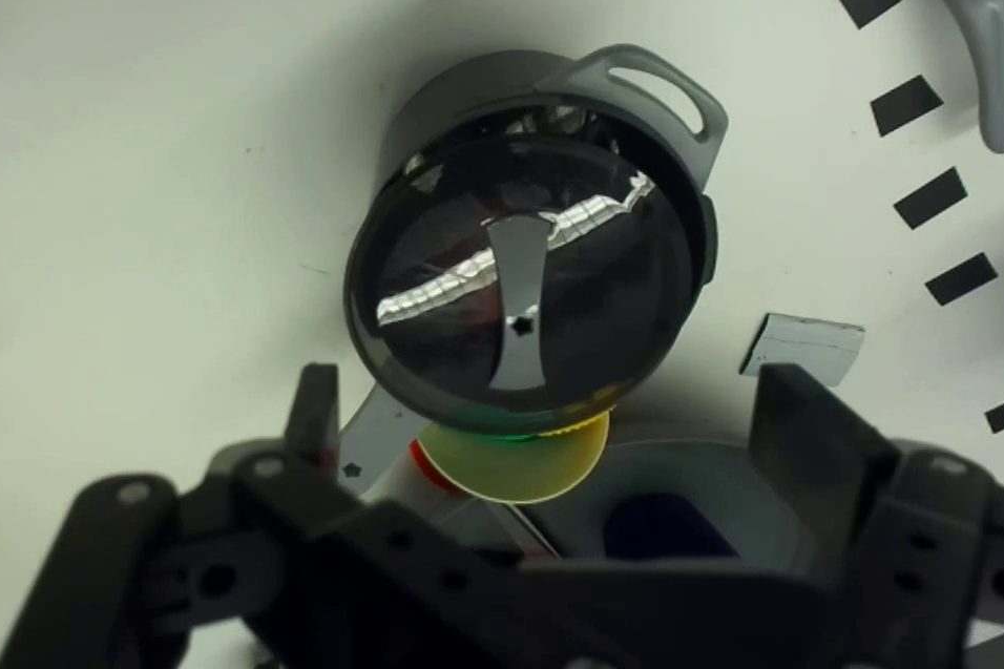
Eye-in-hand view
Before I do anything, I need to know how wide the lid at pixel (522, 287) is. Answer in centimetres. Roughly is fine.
about 12 cm
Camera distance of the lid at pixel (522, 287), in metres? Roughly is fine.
about 0.25 m
